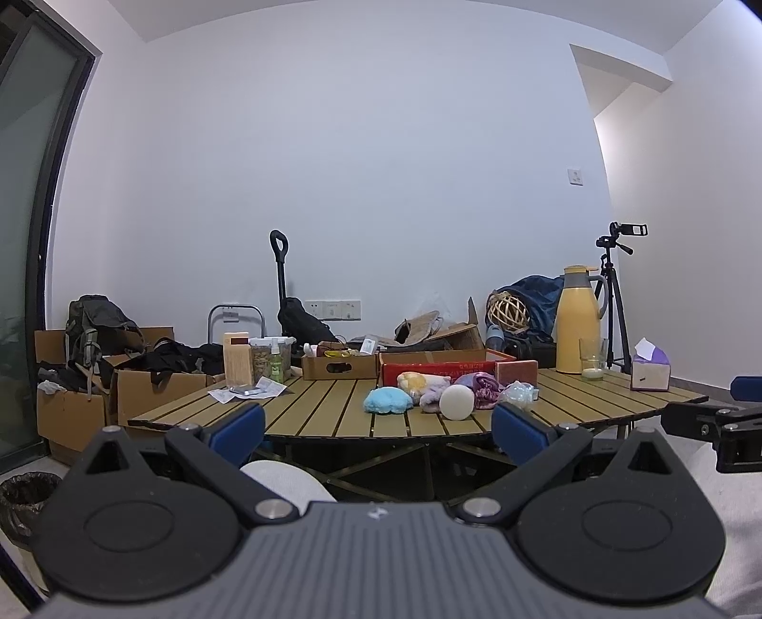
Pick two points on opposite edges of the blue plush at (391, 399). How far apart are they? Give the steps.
Actual size ≈ 8.9 cm
Opposite edges: (365, 399), (412, 400)
Size in pixels = √((412 − 365)² + (400 − 399)²) = 47 px
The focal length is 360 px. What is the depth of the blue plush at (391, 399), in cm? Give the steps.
Depth = focal length × actual size ÷ size in pixels = 360 × 8.9 ÷ 47 = 68.2 cm
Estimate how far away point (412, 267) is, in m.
1.618
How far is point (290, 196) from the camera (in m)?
1.622
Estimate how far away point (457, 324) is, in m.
1.507
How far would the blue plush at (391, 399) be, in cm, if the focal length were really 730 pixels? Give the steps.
Depth = focal length × actual size ÷ size in pixels = 730 × 8.9 ÷ 47 = 138.2 cm
